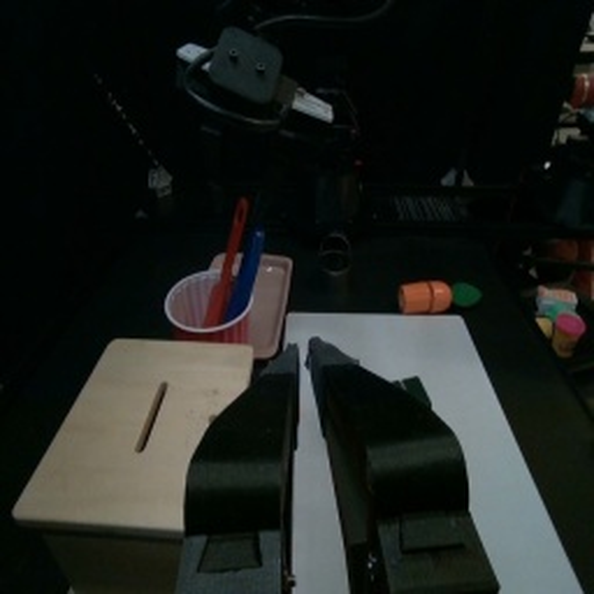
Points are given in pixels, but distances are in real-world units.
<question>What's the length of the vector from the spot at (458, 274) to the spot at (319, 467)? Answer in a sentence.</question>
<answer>A straight line from the spot at (458, 274) to the spot at (319, 467) would be 383 mm long.</answer>
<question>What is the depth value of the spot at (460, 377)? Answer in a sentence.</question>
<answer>Along the camera's viewing axis, the spot at (460, 377) is 445 mm out.</answer>
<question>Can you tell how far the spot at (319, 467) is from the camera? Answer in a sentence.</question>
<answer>Seen from the camera, the spot at (319, 467) lies at a depth of 364 mm.</answer>
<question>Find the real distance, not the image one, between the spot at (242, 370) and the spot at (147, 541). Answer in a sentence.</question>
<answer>The actual distance between the spot at (242, 370) and the spot at (147, 541) is close to 121 mm.</answer>
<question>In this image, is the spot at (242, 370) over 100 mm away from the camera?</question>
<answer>yes</answer>
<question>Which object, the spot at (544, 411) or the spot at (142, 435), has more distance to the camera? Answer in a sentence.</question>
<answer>Between the spot at (544, 411) and the spot at (142, 435), the greater distance from the camera belongs to the spot at (544, 411).</answer>
